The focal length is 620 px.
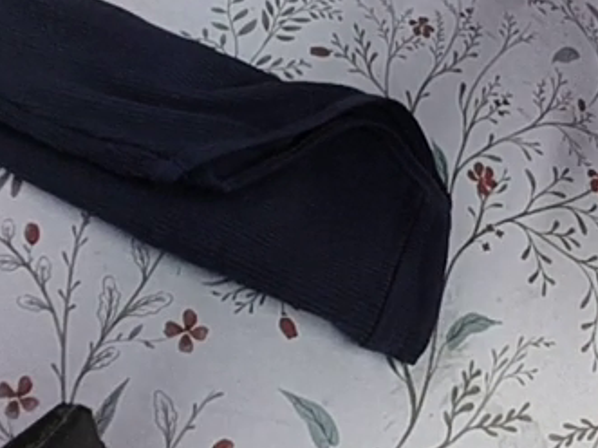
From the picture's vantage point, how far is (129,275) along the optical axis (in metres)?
0.212

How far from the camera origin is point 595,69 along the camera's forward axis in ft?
1.065

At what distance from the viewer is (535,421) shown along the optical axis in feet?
0.742

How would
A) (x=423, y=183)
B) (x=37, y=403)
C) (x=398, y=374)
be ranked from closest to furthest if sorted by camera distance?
(x=37, y=403) < (x=398, y=374) < (x=423, y=183)

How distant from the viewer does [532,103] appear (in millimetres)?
297

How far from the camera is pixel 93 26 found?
0.222 meters

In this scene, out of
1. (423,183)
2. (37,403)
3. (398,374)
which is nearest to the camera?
(37,403)

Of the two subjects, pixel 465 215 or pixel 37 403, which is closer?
pixel 37 403

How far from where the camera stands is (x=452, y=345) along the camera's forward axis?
23.2 cm

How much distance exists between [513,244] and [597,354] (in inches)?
2.48

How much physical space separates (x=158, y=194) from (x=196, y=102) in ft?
0.122

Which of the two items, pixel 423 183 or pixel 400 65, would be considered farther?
pixel 400 65

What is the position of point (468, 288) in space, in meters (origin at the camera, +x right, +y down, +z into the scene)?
(0.068, 0.027, 0.243)

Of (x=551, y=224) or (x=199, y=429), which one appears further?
(x=551, y=224)

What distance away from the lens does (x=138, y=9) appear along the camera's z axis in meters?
0.257

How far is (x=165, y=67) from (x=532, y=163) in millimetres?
175

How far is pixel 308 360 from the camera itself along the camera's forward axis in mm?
216

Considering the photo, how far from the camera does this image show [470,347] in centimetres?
23.3

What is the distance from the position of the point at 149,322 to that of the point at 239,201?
0.178 feet

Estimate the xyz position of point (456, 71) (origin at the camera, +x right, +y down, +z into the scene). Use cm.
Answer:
(7.8, -7.5, 29.2)

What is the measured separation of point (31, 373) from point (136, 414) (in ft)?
0.122

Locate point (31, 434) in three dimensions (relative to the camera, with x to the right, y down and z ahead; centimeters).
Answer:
(-4.2, 3.4, 8.8)

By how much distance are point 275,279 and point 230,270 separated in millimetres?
16
